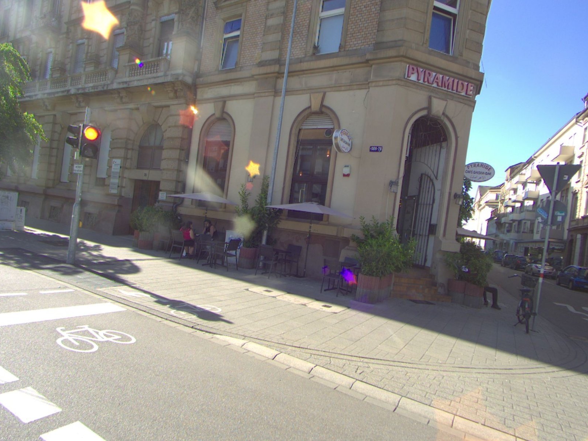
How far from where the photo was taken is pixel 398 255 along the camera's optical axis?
9.07 m

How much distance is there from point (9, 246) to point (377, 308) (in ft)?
32.9

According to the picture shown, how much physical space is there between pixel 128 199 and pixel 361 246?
1134 centimetres

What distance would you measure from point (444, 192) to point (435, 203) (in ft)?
1.57

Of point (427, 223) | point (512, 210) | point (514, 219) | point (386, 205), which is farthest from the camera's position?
point (512, 210)

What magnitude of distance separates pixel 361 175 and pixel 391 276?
9.43 feet

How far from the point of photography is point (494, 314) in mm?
9519

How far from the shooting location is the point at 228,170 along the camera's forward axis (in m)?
13.0

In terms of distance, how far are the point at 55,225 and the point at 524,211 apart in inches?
2383

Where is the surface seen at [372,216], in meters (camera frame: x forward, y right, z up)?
(10.06, 2.16, 0.10)

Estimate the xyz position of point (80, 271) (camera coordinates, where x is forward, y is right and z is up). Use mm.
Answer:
(7918, -4750, -1080)

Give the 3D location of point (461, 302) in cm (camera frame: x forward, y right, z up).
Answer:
(1012, 464, -219)

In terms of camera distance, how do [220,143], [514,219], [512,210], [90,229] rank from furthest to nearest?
[512,210]
[514,219]
[90,229]
[220,143]

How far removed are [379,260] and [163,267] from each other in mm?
5612

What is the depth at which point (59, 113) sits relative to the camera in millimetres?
18522

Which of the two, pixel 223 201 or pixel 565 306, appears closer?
pixel 223 201

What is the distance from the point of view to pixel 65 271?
771 centimetres

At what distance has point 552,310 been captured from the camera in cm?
1261

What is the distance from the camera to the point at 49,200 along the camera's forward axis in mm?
19280

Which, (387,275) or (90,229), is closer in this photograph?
(387,275)

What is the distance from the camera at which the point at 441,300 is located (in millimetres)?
10049

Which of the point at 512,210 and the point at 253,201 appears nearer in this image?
the point at 253,201

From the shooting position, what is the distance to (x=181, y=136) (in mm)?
14121
